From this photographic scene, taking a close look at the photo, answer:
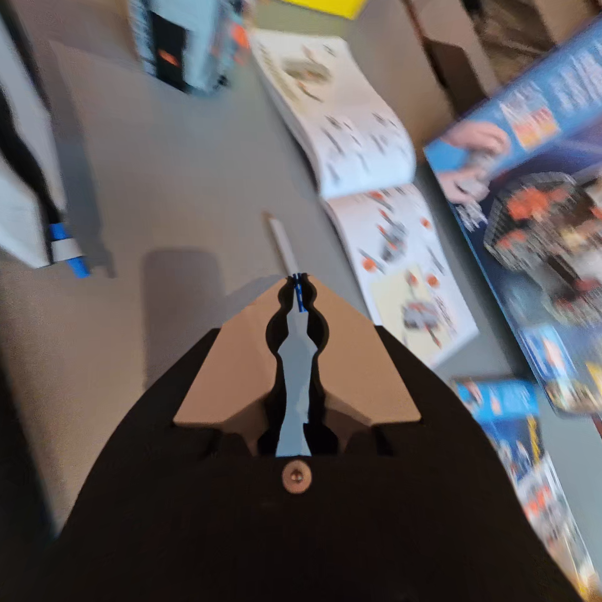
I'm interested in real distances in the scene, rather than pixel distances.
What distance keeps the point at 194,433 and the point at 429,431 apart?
0.058m

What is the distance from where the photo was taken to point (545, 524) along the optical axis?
25.1cm

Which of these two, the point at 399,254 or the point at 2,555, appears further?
the point at 399,254

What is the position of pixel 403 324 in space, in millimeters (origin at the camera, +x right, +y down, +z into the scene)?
(95, 22, 235)

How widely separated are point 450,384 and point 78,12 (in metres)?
0.423

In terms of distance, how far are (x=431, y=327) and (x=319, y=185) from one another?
173 millimetres

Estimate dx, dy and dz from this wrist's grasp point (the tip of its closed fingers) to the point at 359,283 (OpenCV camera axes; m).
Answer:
(0.053, -0.002, 0.069)

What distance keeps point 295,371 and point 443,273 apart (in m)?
0.197

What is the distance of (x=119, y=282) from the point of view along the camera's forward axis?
6.11 inches

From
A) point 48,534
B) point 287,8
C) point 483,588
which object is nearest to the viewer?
point 483,588

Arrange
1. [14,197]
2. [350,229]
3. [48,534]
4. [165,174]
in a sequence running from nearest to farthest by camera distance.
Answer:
[14,197], [48,534], [165,174], [350,229]

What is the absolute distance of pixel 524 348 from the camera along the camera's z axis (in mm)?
262

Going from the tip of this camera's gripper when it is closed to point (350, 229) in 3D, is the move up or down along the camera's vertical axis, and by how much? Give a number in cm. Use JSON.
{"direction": "up", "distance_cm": 5.0}

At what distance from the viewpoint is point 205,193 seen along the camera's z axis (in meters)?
0.189

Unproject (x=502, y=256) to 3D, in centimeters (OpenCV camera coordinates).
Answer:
(20.3, -4.5, 25.4)

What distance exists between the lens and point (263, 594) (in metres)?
0.037

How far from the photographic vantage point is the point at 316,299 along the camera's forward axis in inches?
4.39

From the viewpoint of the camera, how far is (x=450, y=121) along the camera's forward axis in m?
0.347

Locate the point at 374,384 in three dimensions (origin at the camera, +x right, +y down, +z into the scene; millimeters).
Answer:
(22, 24, 74)

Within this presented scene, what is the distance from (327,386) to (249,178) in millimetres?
189

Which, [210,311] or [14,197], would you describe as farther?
[210,311]

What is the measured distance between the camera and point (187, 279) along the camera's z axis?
0.171 m

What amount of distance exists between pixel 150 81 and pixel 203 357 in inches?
9.02

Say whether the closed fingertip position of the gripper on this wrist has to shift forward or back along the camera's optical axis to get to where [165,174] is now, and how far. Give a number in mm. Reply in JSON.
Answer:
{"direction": "forward", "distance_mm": 27}

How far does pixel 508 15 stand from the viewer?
2.591 metres

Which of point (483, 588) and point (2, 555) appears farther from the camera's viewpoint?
point (2, 555)

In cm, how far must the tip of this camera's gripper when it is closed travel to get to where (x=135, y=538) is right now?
12.5
